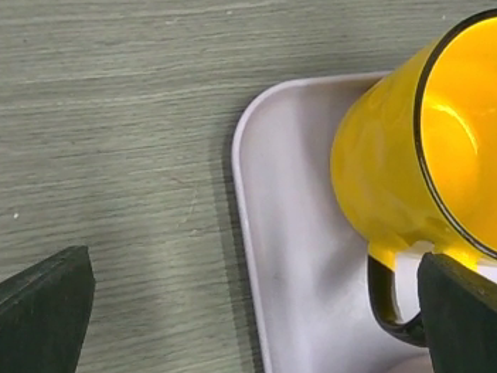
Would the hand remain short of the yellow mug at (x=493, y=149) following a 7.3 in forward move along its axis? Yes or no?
No
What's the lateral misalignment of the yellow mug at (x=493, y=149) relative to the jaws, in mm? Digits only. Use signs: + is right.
+108
